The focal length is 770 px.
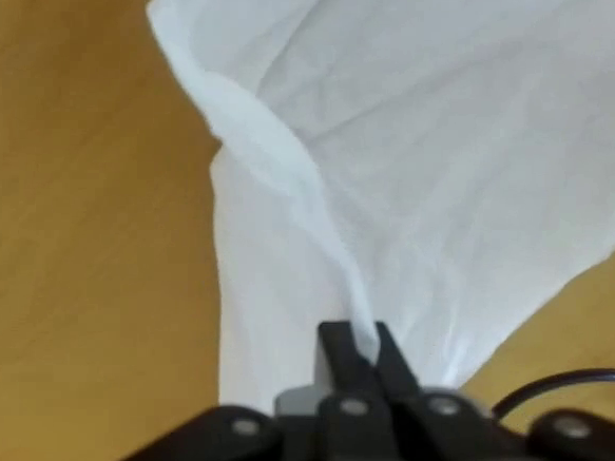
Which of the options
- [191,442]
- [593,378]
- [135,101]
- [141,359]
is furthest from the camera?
[593,378]

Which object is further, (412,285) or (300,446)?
(412,285)

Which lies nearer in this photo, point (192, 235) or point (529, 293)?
point (192, 235)

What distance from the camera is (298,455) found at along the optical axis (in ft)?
0.396

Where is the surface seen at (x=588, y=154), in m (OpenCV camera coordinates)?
(0.089, -0.024, 0.265)

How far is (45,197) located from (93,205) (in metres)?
0.014

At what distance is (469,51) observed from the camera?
0.248m

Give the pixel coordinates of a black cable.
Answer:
[584, 379]

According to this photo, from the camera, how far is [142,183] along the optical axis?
0.762ft

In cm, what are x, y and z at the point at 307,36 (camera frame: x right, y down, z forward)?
(-0.1, -5.6, 23.2)

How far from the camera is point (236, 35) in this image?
8.73 inches

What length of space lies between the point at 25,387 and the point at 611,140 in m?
0.206

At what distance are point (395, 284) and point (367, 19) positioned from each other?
0.082 meters

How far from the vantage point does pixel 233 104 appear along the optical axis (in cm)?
19.3

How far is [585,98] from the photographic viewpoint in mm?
261

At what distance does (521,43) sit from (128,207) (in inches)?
5.13

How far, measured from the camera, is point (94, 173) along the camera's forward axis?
227 mm

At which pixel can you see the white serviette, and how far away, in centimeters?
[458,110], 25.2 centimeters

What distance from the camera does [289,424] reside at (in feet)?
0.422
